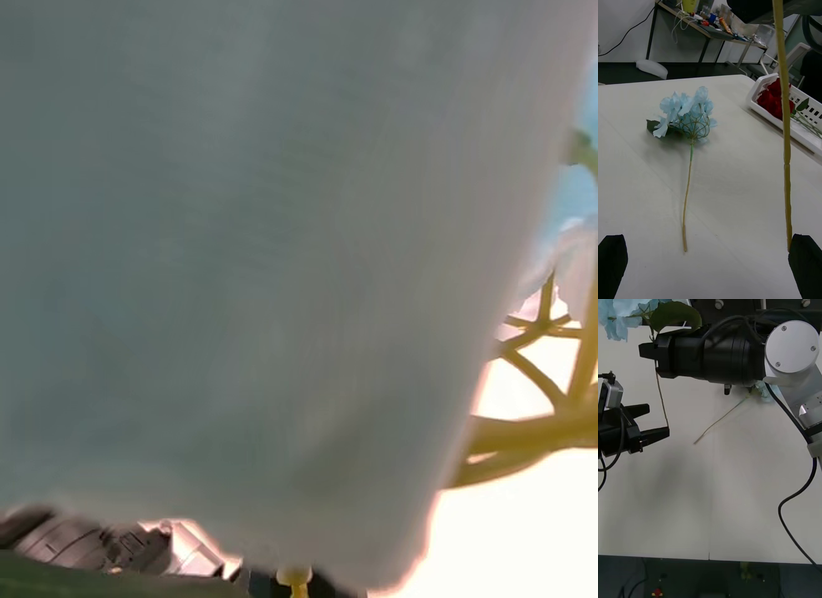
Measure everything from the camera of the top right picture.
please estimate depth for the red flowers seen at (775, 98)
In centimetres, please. 68.7 cm
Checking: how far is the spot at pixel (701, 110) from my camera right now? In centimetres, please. 38.6 cm
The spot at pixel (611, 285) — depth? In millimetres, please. 87 mm
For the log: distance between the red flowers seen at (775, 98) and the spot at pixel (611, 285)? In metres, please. 0.717 m
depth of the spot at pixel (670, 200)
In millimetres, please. 312 mm
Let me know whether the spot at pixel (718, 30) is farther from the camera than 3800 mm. no
